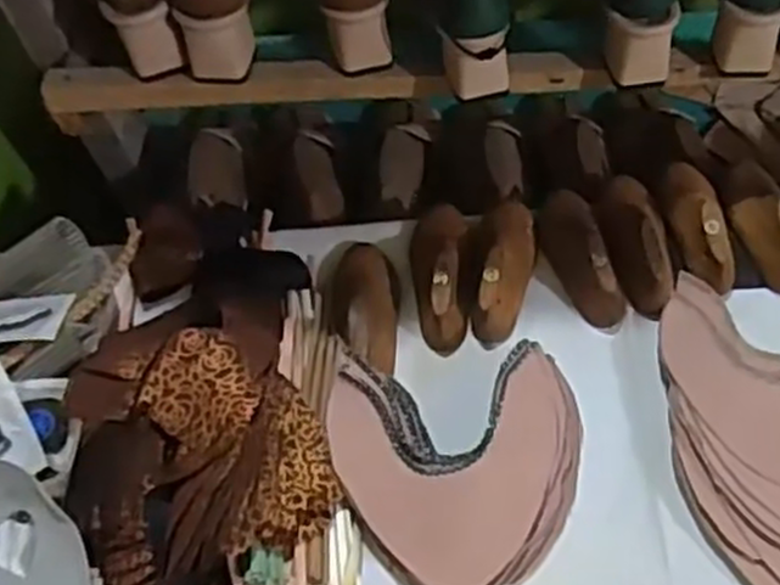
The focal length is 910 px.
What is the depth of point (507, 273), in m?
0.742
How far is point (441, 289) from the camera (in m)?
0.742
